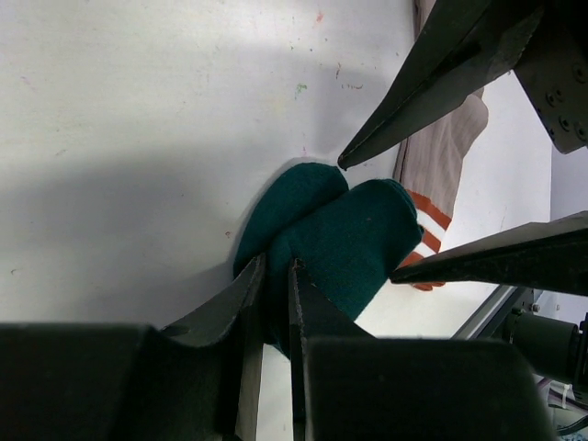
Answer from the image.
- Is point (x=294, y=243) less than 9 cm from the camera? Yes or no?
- No.
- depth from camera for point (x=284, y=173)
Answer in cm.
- 16.6 cm.
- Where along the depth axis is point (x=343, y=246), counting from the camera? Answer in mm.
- 149 mm.
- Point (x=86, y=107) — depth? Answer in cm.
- 11.1 cm.
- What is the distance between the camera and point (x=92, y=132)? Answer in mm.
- 113 mm.
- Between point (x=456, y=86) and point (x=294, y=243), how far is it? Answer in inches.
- 3.3 in.
